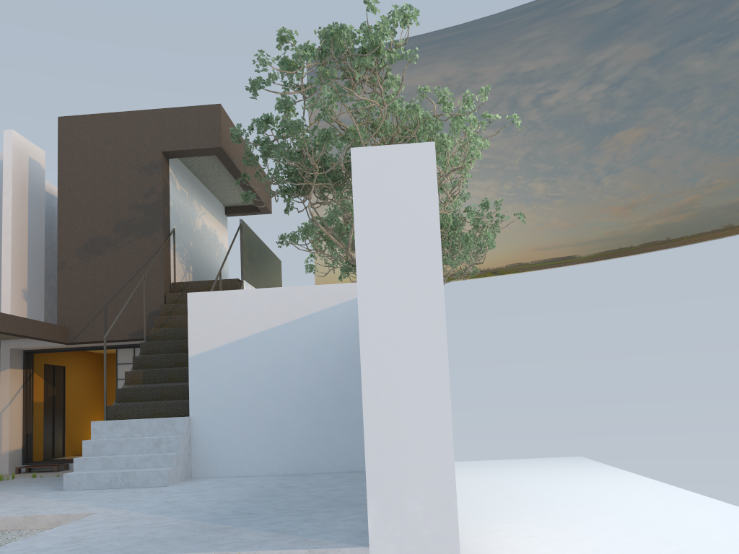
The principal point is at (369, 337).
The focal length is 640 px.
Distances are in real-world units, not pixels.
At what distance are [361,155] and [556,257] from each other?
1727cm

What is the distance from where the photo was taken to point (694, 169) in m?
17.5

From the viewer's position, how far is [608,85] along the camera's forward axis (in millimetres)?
19275

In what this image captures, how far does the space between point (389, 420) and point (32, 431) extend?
9521 millimetres

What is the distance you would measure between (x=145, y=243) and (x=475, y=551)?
7.00 meters

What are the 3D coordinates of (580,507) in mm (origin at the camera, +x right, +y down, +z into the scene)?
(2870, 2316, 8662)

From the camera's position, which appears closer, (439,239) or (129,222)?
(439,239)

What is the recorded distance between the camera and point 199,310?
25.6 ft

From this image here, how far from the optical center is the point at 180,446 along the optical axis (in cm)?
728

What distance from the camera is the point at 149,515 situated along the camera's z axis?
4918mm

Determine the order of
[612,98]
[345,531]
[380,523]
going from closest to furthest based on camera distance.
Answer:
[380,523] < [345,531] < [612,98]

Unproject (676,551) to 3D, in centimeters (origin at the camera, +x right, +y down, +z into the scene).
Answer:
(291, 203, 604)

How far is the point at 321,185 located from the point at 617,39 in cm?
1428

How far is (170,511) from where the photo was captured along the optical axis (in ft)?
16.7

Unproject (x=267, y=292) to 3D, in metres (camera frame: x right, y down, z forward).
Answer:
(-1.24, -0.54, 7.76)

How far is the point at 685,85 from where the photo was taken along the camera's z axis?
17782mm

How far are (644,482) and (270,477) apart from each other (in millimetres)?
6733

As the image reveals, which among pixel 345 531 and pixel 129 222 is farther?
pixel 129 222

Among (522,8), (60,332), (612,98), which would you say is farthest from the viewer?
(522,8)

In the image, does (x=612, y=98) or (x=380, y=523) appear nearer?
(x=380, y=523)

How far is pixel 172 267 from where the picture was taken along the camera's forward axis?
10.5 meters

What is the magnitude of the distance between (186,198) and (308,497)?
7.55 m

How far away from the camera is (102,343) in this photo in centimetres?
1046
